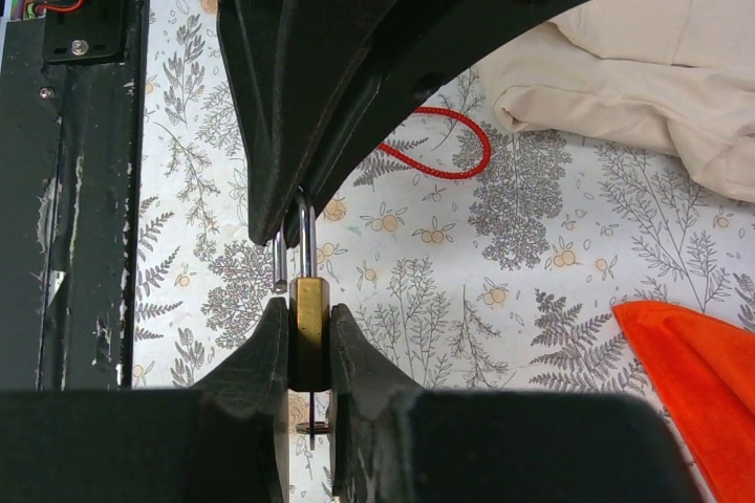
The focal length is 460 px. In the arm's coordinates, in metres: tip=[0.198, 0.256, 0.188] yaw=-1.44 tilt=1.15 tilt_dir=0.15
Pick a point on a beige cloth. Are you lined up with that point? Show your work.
Beige cloth: at (630, 73)
Spot straight below the gripper: (313, 312)
Gap right in the picture ≈ 0.213 m
Gap up in the picture ≈ 0.184 m
Picture right, in the arm's axes = (cos(yaw), sin(yaw)) = (cos(-1.44), sin(-1.44)) = (0.130, -0.991)
Picture up, in the arm's axes = (-sin(yaw), cos(yaw)) = (0.991, 0.130)
Move = gap right × picture right + gap up × picture up = 0.213 × (0.130, -0.991) + 0.184 × (0.991, 0.130) = (0.210, -0.187) m
Goal = tip + move = (0.198, 0.256) + (0.210, -0.187) = (0.408, 0.069) m
Distance to move = √(0.210² + (-0.187)²) = 0.281 m
Lined up (within 0.02 m)? 0.281 ≥ 0.02, so no
